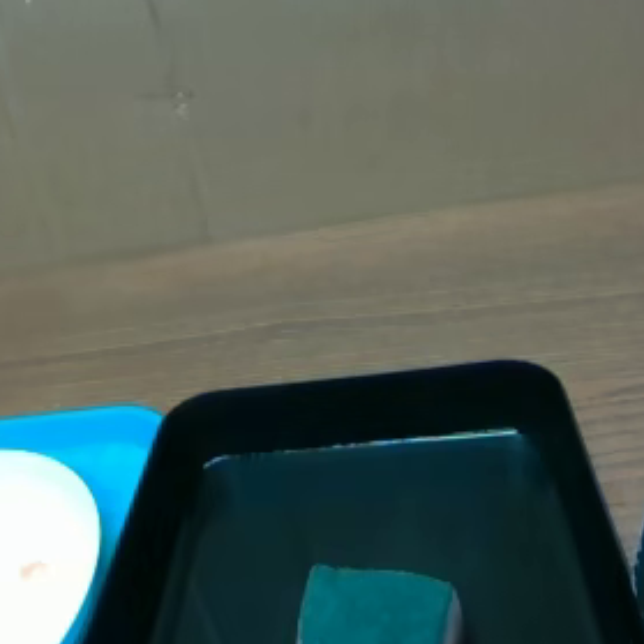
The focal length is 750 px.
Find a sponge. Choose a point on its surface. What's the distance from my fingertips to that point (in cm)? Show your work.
Where the fingertips would meet: pixel (273, 530), depth ≈ 9.5 cm
Sponge: pixel (377, 617), depth ≈ 25.6 cm
Forward = object depth - fingertip depth = 25.6 - 9.5 = 16.1 cm
Right of the fingertips ≈ 3.5 cm
Down from the fingertips ≈ 8.9 cm
Distance = sqrt(forward^2 + right^2 + down^2) = sqrt(16.1^2 + 3.5^2 + 8.9^2) = 18.7 cm
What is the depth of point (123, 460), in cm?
40.3
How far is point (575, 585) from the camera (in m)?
0.28
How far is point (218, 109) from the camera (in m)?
0.60
